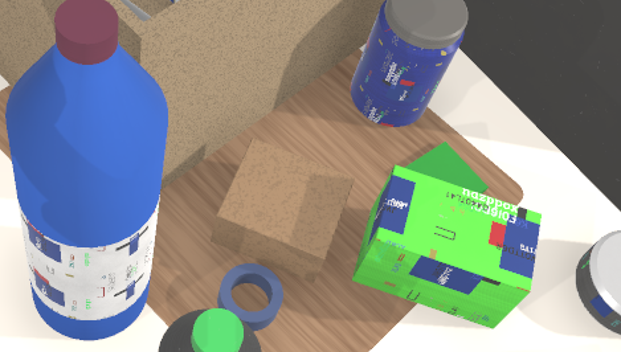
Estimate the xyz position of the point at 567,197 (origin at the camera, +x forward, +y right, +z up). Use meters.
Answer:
(0.818, 0.226, -0.019)

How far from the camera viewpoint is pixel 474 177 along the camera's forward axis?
801 millimetres

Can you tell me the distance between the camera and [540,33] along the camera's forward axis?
45.21 inches

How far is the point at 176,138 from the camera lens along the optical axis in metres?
0.69

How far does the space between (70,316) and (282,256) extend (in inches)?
6.67

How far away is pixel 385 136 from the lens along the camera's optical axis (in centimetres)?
81.3

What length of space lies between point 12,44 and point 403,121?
338 mm

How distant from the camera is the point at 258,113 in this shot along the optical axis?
0.78 meters

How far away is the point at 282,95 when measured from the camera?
796 mm

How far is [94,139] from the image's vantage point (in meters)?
0.46

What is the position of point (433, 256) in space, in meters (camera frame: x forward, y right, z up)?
(0.672, 0.090, -0.059)

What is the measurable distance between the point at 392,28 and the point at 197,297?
0.26 meters

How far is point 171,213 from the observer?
0.73 m
